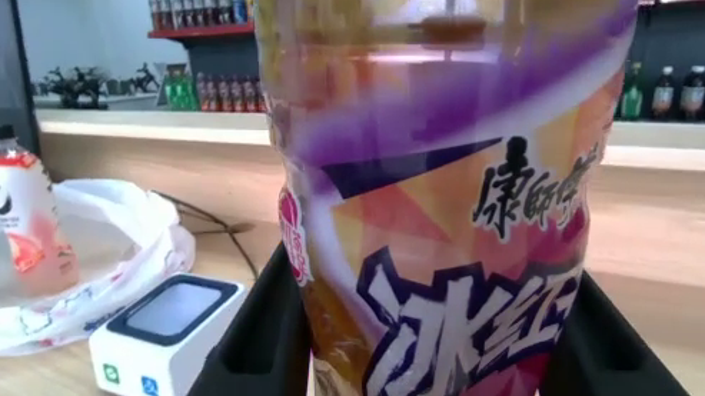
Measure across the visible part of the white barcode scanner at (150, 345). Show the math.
Physical size ≈ 12.3 cm
Endpoints: (120, 395), (194, 276)
Size in the image = √((194 − 120)² + (395 − 276)²) = 140 px
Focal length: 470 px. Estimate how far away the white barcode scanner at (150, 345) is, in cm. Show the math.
Distance = focal length × physical size / size in the image = 470 × 12.3 / 140 = 41.3 cm
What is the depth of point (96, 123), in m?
0.761
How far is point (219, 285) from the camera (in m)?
0.448
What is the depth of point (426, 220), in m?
0.065
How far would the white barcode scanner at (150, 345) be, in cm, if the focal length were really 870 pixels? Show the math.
Distance = focal length × physical size / size in the image = 870 × 12.3 / 140 = 76.4 cm
